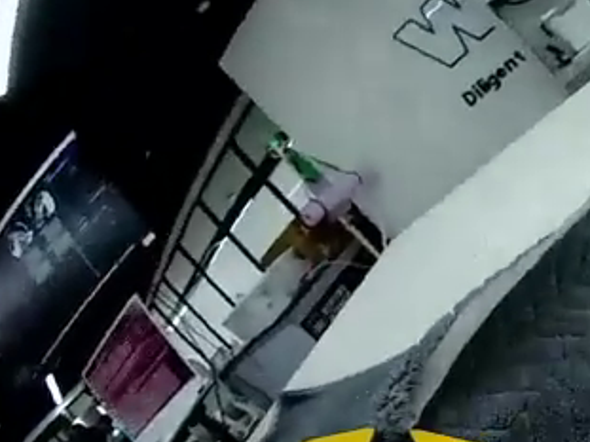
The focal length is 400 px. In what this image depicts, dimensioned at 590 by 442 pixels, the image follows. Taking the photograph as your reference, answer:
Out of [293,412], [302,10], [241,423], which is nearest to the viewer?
[293,412]

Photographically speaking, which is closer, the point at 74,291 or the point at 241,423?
the point at 74,291

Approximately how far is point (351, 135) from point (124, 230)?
2.228 metres

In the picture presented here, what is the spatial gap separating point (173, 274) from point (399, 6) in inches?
180.67

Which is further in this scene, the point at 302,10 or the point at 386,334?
the point at 302,10

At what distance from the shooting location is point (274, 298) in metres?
2.427

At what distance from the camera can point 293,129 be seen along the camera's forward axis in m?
3.008

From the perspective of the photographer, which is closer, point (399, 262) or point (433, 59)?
point (399, 262)

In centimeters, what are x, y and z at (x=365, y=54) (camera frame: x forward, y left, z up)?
(259.8, -44.0, 116.9)

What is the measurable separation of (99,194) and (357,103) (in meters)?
2.225

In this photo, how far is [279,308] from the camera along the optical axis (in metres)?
2.399

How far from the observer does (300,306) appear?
236.2 centimetres

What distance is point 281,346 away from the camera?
2.391m

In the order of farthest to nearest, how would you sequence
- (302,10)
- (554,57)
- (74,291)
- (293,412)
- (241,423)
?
(302,10)
(241,423)
(554,57)
(74,291)
(293,412)

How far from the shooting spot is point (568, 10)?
1.493 m

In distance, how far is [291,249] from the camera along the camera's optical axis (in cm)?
297.4

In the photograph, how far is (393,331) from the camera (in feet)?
1.744

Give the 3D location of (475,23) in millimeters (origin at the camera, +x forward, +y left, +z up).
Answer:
(2152, -1073, 1295)

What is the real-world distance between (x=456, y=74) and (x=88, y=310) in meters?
2.452

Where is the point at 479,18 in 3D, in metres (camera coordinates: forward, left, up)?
(2.123, -1.089, 1.328)

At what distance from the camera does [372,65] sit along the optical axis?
102.51 inches

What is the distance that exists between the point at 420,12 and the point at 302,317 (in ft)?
6.890

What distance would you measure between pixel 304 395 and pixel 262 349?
6.563 ft
